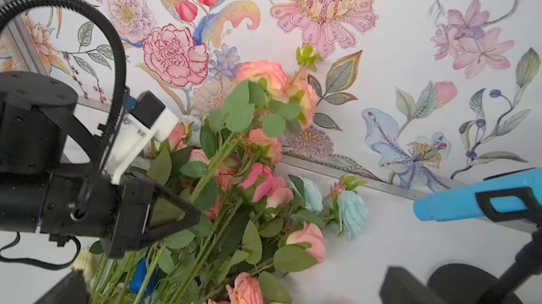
tcp to the mic seen at (537, 186) along the approach axis, how far
A. 15.2 cm B. 25.7 cm
=> A
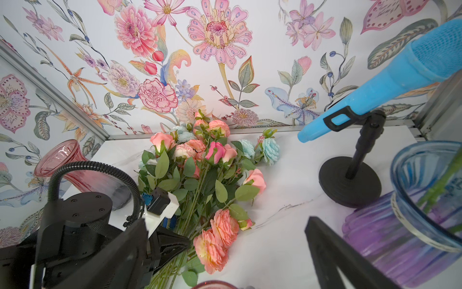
tcp to the black stand seen at (349, 185) along the approach axis, how far
A. 40.8 cm B. 20.9 cm
=> B
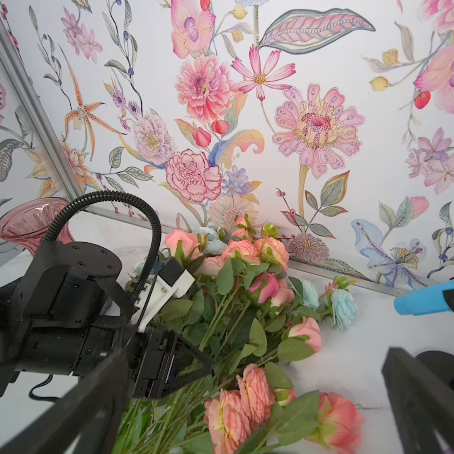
tcp to the pale blue blooms seen at (342, 303) along the approach axis, how far
A. 59.8 cm B. 27.4 cm
=> B
